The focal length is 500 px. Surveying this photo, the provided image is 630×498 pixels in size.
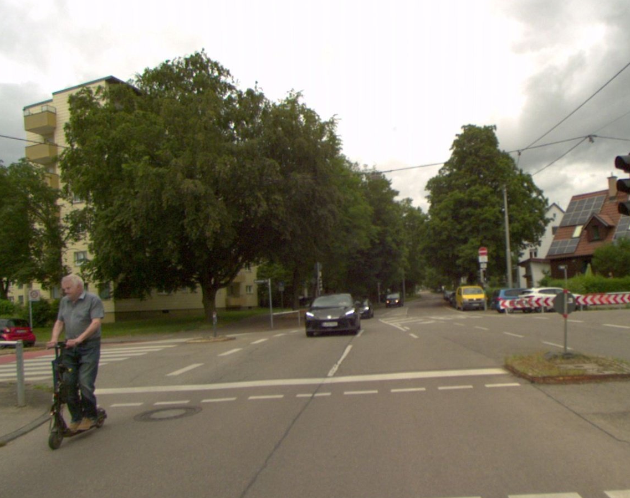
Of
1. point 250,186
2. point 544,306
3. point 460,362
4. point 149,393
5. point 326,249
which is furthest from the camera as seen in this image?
point 326,249

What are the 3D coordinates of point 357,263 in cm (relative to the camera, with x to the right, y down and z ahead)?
(479, 158, 5291)

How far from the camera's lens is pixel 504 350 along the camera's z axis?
12.1m

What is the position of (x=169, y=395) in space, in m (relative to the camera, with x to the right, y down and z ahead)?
(-2.48, 2.56, 9.05)

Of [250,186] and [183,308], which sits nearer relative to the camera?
[250,186]

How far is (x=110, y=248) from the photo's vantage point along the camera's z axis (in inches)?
1178

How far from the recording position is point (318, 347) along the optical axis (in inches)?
575

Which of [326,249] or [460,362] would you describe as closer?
[460,362]

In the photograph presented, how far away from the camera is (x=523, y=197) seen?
4915 cm

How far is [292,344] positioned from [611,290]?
2572 cm

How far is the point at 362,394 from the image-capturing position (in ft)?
25.3

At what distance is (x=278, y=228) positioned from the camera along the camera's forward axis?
30665 millimetres

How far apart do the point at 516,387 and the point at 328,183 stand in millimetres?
28429

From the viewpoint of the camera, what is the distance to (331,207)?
33136 millimetres

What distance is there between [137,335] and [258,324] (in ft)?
26.0

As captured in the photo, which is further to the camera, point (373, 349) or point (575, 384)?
point (373, 349)

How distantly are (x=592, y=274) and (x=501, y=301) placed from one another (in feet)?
30.2

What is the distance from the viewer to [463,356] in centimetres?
1158

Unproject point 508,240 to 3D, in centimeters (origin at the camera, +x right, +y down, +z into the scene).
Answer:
(1619, -79, 4028)

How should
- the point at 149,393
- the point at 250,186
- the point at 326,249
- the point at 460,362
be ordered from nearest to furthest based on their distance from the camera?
the point at 149,393
the point at 460,362
the point at 250,186
the point at 326,249

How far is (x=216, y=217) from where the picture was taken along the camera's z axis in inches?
1109

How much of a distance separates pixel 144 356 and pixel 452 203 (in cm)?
3735

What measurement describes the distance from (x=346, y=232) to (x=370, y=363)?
31144 mm
